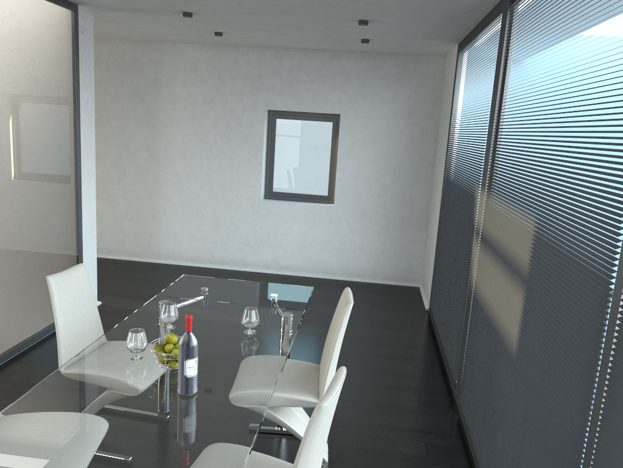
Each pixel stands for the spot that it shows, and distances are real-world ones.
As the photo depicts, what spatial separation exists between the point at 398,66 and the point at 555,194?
14.4ft

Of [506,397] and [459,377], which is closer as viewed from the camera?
[506,397]

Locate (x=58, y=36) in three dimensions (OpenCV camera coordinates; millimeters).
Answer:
(-2008, -1565, 4276)

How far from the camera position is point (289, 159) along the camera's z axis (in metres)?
6.72

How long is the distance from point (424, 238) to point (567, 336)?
15.2 ft

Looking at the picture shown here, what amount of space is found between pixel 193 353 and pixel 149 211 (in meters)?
5.01

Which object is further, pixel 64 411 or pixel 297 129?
pixel 297 129

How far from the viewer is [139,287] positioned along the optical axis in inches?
232

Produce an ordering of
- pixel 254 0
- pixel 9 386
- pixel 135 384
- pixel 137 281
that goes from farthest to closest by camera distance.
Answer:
pixel 137 281, pixel 254 0, pixel 9 386, pixel 135 384

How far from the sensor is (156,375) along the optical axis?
2.32 metres

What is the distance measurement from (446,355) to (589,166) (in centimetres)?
277

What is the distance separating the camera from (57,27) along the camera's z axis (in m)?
4.26

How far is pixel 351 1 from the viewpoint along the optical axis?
12.4 ft

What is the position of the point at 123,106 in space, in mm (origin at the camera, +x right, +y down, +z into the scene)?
(-2310, -1556, 6618)

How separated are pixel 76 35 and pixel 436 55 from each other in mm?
3727

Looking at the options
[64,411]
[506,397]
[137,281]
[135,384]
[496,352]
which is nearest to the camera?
[64,411]

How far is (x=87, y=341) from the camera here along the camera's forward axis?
3.07 metres

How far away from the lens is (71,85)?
14.8ft

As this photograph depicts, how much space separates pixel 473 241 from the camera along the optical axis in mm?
3695

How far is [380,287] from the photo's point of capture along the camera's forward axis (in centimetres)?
647

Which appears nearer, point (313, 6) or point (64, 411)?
point (64, 411)

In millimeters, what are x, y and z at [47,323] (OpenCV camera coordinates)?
(-2184, 742, 4459)

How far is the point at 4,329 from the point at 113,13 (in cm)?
283
